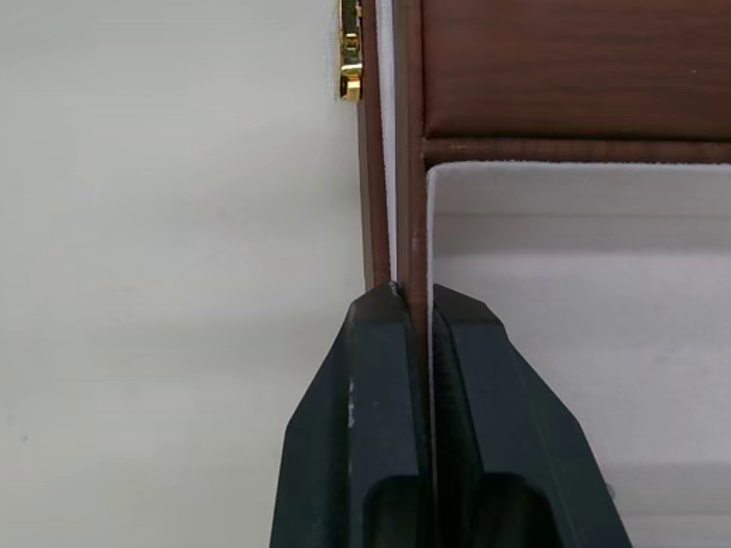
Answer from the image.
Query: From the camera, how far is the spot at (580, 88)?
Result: 3.2 in
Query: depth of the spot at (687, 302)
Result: 4.7 in
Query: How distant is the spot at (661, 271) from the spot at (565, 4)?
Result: 2.5 in
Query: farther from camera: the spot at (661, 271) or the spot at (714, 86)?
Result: the spot at (661, 271)
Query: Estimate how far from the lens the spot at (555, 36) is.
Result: 3.3 in
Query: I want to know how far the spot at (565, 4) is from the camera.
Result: 3.4 in
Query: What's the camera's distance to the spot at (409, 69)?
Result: 3.2 in
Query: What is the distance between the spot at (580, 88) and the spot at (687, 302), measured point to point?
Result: 2.4 in
